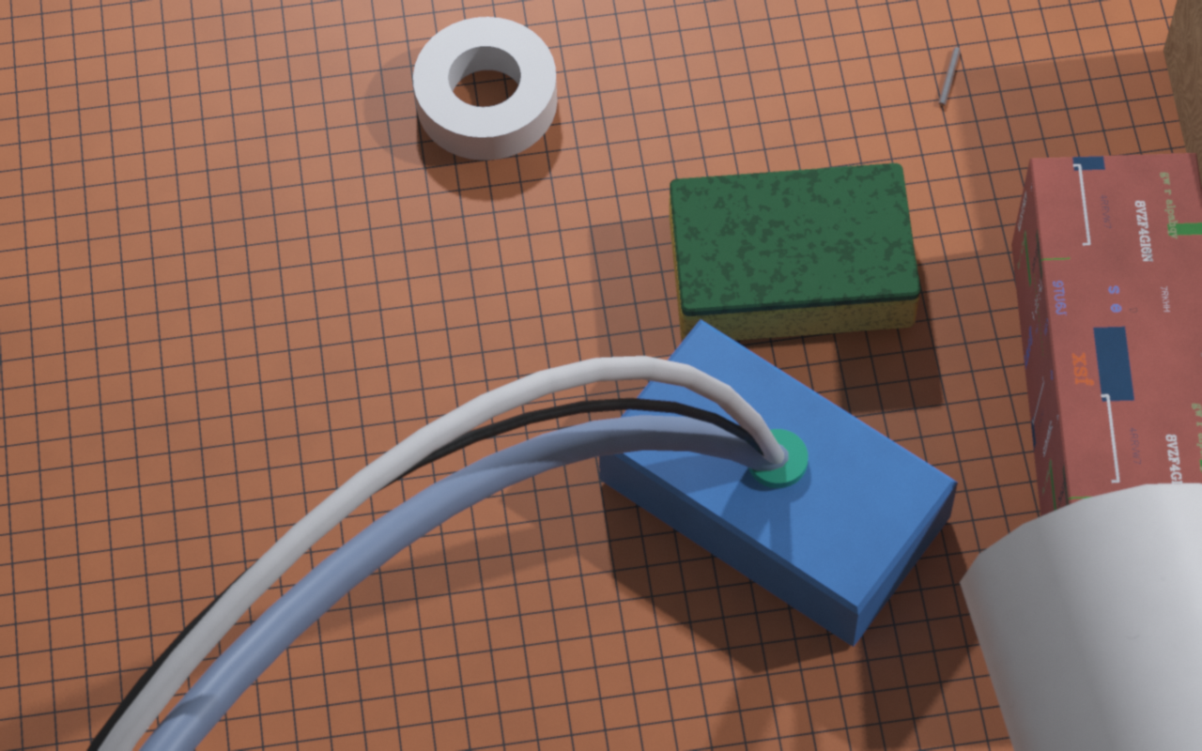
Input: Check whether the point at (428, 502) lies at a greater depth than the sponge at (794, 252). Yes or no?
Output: no
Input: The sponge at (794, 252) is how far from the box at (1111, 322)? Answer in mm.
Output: Around 140 millimeters, point to point.
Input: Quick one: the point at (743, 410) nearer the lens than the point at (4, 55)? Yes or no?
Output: yes
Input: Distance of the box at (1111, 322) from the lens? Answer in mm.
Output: Estimated at 1146 millimeters.
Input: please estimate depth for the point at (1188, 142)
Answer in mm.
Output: The camera is 1260 millimeters from the point at (1188, 142).
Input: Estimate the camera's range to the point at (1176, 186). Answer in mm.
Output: Maybe 1174 millimeters.
